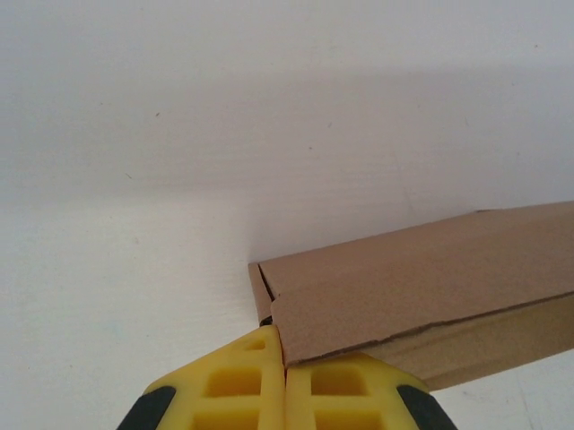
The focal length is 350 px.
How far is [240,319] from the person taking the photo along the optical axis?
204 millimetres

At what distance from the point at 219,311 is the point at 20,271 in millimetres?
110

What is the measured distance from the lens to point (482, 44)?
0.747 feet

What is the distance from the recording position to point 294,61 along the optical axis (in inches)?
8.34

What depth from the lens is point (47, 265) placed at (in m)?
0.19

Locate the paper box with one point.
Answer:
(421, 287)

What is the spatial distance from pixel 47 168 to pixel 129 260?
0.221ft

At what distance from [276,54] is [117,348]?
19.4 cm

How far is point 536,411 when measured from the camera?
224mm

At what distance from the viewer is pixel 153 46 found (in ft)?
0.66

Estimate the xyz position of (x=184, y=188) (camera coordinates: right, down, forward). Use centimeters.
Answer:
(-5.7, -1.5, 20.2)

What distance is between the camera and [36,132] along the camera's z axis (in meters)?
0.19

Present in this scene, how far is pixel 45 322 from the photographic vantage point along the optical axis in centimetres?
19.1

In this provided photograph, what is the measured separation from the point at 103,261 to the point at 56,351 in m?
0.06

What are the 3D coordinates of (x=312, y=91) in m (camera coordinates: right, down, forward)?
(0.017, -0.075, 0.213)

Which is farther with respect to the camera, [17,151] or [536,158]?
[536,158]

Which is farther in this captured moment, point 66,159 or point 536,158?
point 536,158
